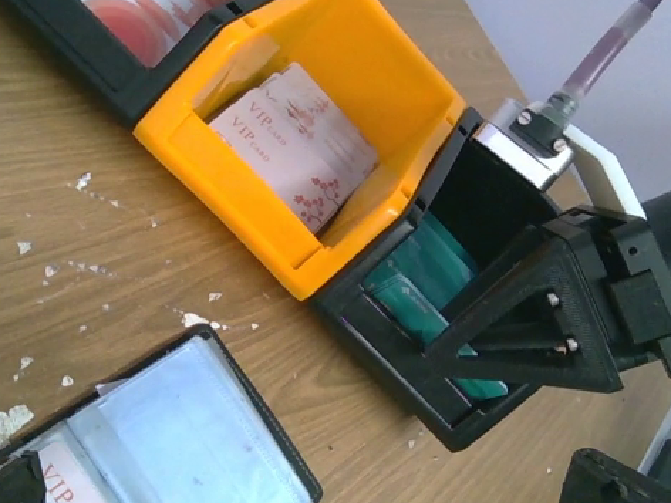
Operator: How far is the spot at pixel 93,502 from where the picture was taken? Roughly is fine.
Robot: It's 8 inches away.
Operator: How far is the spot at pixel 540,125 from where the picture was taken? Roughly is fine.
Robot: It's 10 inches away.
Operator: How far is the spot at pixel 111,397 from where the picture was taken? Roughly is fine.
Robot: It's 9 inches away.
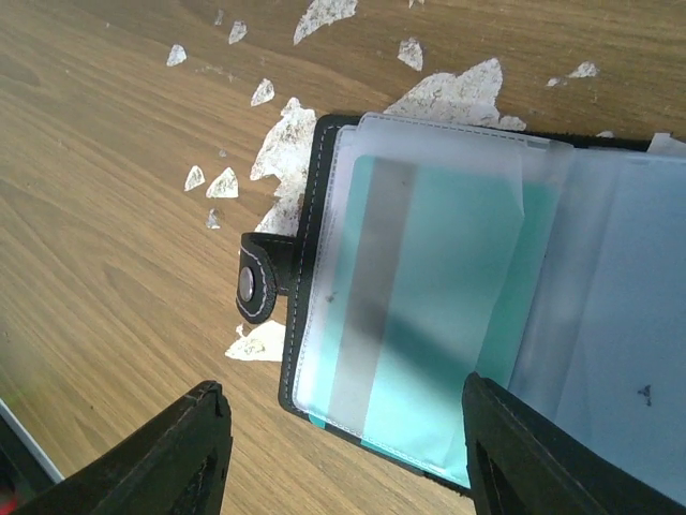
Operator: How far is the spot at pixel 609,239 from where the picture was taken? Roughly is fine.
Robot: It's 4 inches away.
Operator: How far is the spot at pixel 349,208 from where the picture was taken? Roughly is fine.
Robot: It's 5 inches away.
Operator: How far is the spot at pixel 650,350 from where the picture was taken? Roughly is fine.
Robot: It's 4 inches away.
